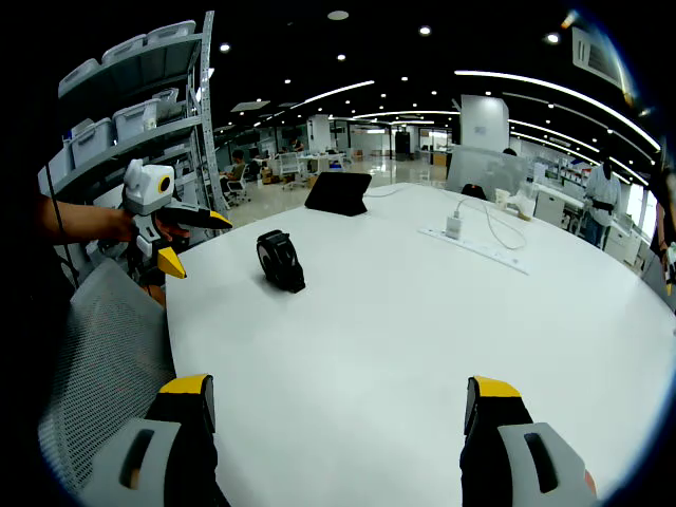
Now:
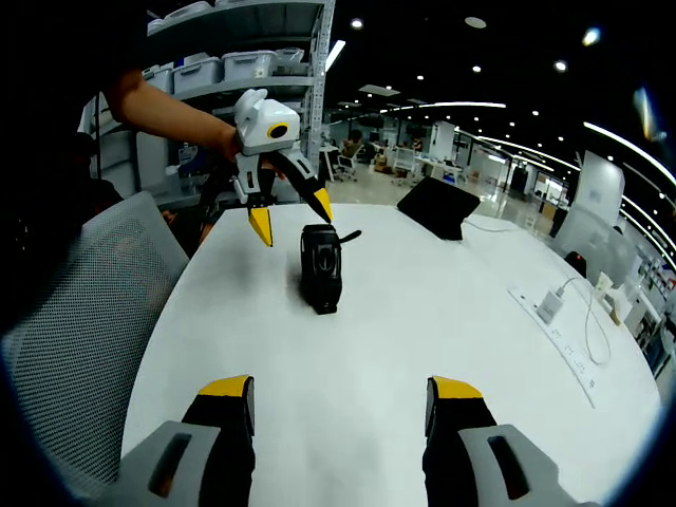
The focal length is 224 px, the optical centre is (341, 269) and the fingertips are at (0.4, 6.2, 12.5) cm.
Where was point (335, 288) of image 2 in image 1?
[298, 270]
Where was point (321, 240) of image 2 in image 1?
[277, 240]
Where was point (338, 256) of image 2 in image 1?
[292, 246]
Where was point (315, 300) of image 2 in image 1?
[288, 283]
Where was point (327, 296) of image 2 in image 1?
[296, 277]
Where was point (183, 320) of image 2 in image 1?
[193, 343]
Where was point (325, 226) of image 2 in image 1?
[274, 231]
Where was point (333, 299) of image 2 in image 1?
[301, 278]
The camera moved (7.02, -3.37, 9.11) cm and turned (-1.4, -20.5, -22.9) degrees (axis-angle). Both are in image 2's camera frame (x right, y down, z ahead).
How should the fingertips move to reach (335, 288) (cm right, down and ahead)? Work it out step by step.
Match in image 1: (298, 270)
Lens distortion: small
Corrected for the turn = (298, 270) rotated by (1.4, 20.5, 22.9) degrees = (381, 264)
Shift in x = 381 - 335 = 46 px
Pixels from centre = 381 - 341 = 40 px
Depth = (focal length × move right - pixels from centre × move ahead) / shift = (224 × 7.02 - 40 × 9.11) / 46 = (1572.48 - 364.4) / 46 = 1208.08 / 46 = 26.3 cm
Right of the camera = (x - centre x) × depth / focal length = (335 - 341) × 26.3 / 224 = -0.7 cm
Down from the camera = (y - centre y) × depth / focal length = (288 - 269) × 26.3 / 224 = 2.2 cm
Offset = (right, down, depth) - fingertips = (-0.7, 2.2, 26.3) - (0.4, 6.2, 12.5) = (-1.1, -4.0, 13.8) cm
Between the fingers? no
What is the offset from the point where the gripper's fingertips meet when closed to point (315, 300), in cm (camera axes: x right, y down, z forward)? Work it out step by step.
Match in image 1: (288, 283)
Lens distortion: small
Corrected for the turn = (288, 283) rotated by (1.4, 20.5, 22.9) degrees = (367, 272)
Shift in x = 367 - 315 = 52 px
Pixels from centre = 367 - 341 = 26 px
Depth = (focal length × move right - pixels from centre × move ahead) / shift = (224 × 7.02 - 26 × 9.11) / 52 = (1572.48 - 236.86) / 52 = 1335.62 / 52 = 25.7 cm
Right of the camera = (x - centre x) × depth / focal length = (315 - 341) × 25.7 / 224 = -3.0 cm
Down from the camera = (y - centre y) × depth / focal length = (300 - 269) × 25.7 / 224 = 3.6 cm
Offset = (right, down, depth) - fingertips = (-3.0, 3.6, 25.7) - (0.4, 6.2, 12.5) = (-3.4, -2.6, 13.2) cm
Between the fingers? no
